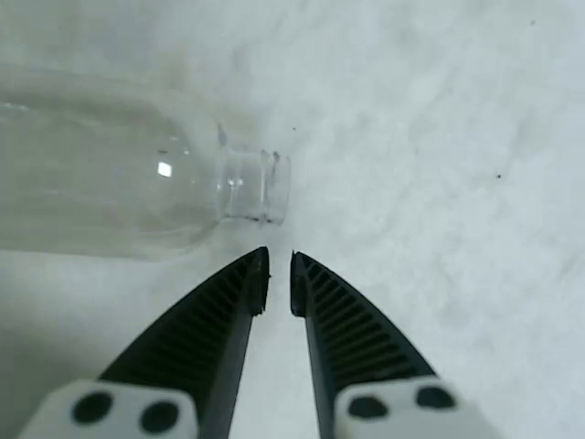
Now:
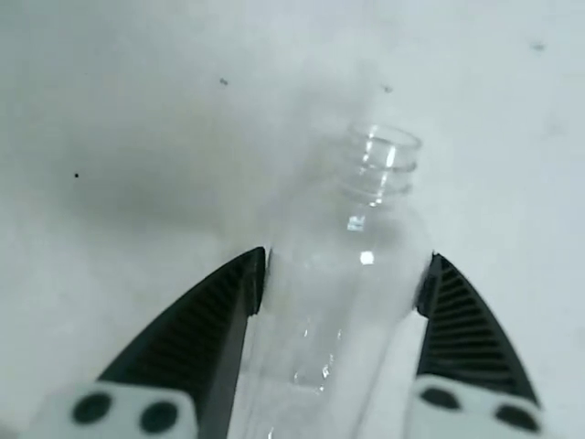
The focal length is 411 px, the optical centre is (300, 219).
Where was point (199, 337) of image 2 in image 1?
on the gripper
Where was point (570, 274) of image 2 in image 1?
out of view
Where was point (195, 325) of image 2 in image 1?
on the gripper
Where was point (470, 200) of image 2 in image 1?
out of view
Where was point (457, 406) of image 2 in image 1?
on the gripper
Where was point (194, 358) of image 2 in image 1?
on the gripper
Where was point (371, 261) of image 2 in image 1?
out of view
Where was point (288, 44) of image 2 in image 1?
out of view
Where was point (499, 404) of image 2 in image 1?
on the gripper
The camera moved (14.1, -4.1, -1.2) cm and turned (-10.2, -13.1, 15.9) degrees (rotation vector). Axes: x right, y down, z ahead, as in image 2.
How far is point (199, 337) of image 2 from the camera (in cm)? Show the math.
In image 1: it moves with the camera, so can't triangulate
Estimated depth ≈ 9.7 cm
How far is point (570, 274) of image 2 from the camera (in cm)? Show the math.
In image 1: out of view, so can't triangulate
Estimated depth ≈ 14.7 cm
